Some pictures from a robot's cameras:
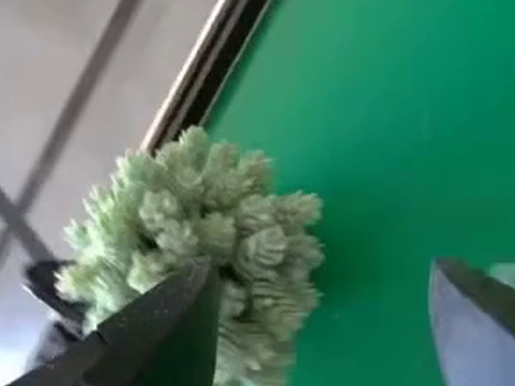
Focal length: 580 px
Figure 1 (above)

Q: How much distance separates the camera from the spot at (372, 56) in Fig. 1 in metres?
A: 0.373 m
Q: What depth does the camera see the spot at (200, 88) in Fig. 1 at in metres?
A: 0.431 m
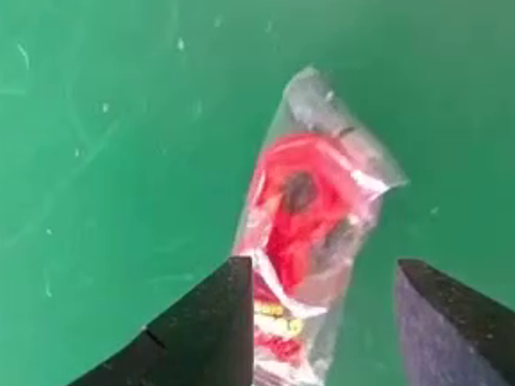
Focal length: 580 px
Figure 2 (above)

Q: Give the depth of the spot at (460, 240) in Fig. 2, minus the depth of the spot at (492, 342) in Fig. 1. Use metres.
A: 0.070 m
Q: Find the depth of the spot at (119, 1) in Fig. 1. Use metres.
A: 1.748 m
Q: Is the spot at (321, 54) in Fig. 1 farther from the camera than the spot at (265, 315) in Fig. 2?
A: Yes
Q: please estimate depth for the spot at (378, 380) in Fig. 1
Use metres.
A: 0.352 m
